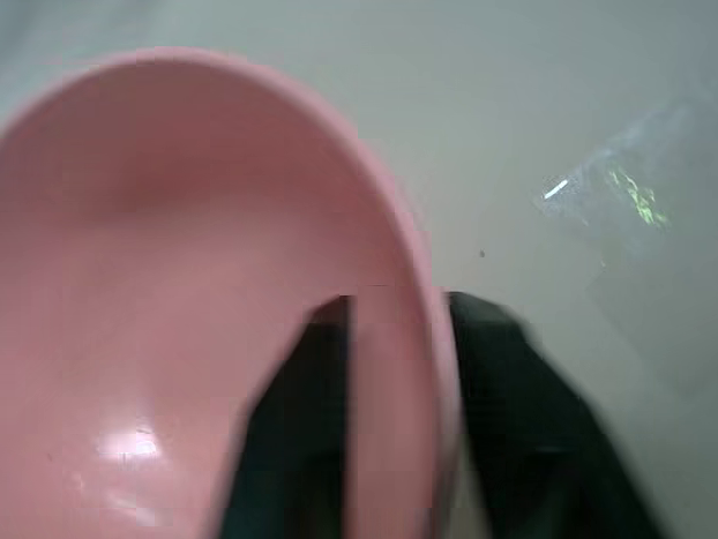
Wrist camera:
<question>Depth of point (x=13, y=146) from the viewer?
A. 0.174 metres
B. 0.103 metres</question>
<answer>B. 0.103 metres</answer>
<question>0.06 metres — is point (x=611, y=200) closer than that to the camera?
A. No
B. Yes</question>
<answer>A. No</answer>
<question>I want to know how far point (x=126, y=412) is from the camera.
A. 0.136 metres
B. 0.380 metres
C. 0.227 metres
D. 0.635 metres</question>
<answer>A. 0.136 metres</answer>
